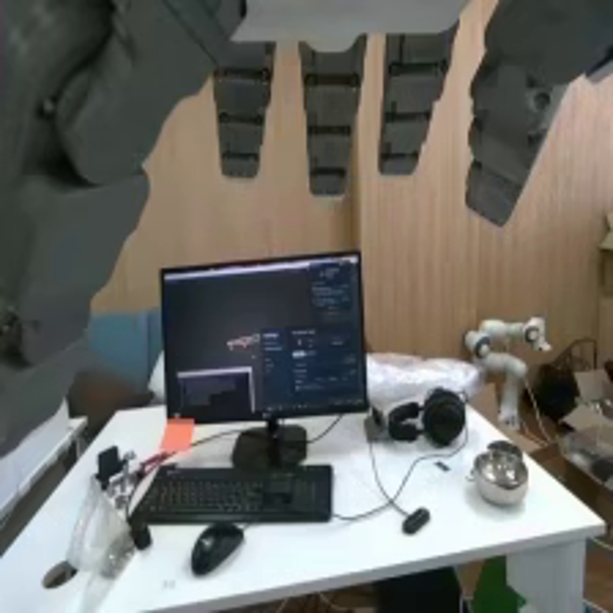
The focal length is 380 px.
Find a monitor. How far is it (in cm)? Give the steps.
Position in the image: (269, 340)
Edges: (164, 363), (361, 352)
Span in pixels = √((361 - 164)² + (363 - 352)²) = 197 px
Physical span ≈ 53.3 cm
Distance = focal length × physical span / span in pixels = 380 × 53.3 / 197 = 102.8 cm
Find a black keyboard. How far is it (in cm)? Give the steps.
Position in the image: (302, 493)
Edges: (146, 495), (329, 495)
Span in pixels = 329 - 146 = 183 px
Physical span ≈ 42.9 cm
Distance = focal length × physical span / span in pixels = 380 × 42.9 / 183 = 89.1 cm
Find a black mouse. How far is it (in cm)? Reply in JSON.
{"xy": [217, 540], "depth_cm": 70.4}
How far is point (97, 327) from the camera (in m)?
2.524
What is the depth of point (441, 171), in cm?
262.6
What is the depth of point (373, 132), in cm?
252.4
